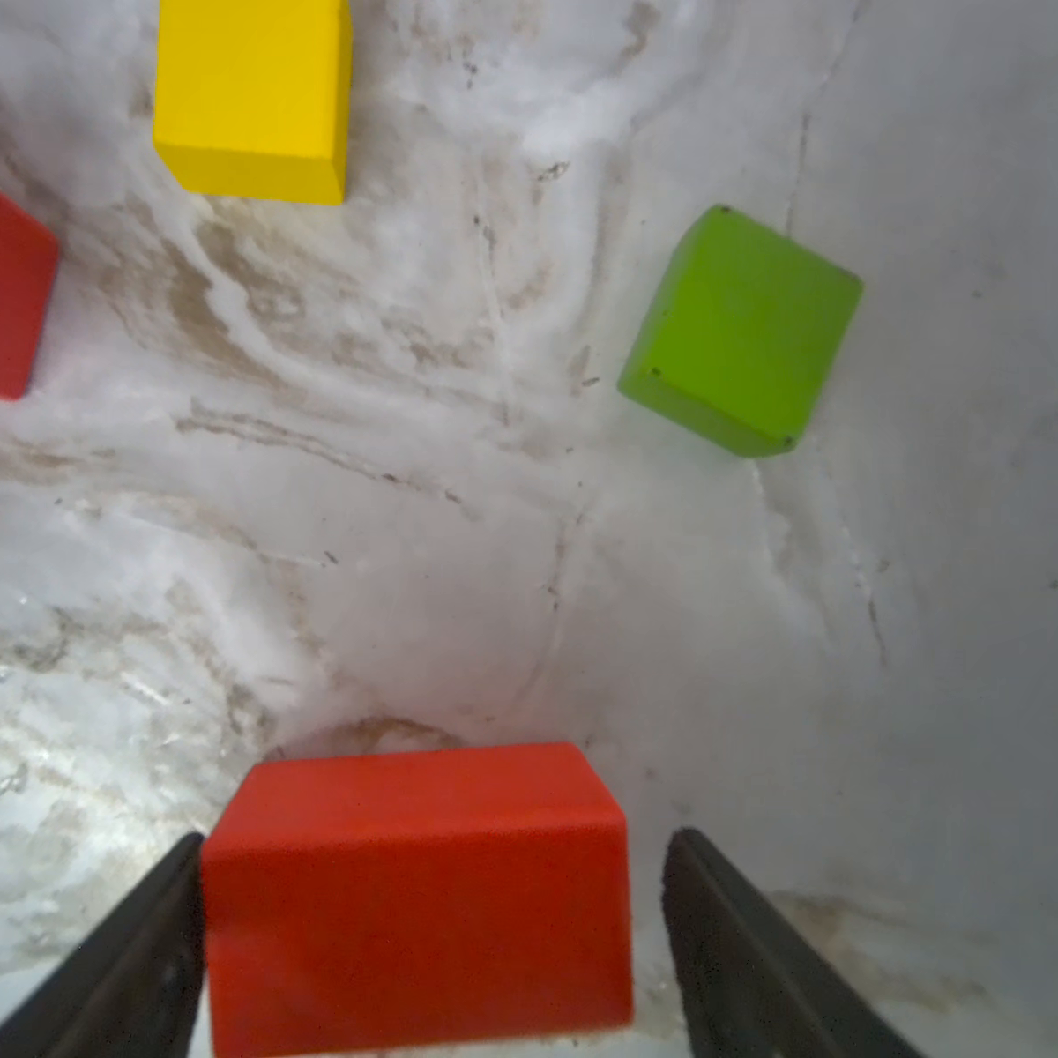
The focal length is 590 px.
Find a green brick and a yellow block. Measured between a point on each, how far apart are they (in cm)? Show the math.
Green brick: pixel (751, 310), depth ≈ 9.9 cm
Yellow block: pixel (252, 60), depth ≈ 9.5 cm
Offset across the image ≈ 9.0 cm
Depth offset = 9.9 − 9.5 = 0.4 cm
Total distance = √(offset across the image² + depth offset²) = √(9.0² + 0.4²) = 9.0 cm
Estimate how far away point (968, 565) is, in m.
0.117
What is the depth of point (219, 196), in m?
0.110
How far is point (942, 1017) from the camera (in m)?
0.117
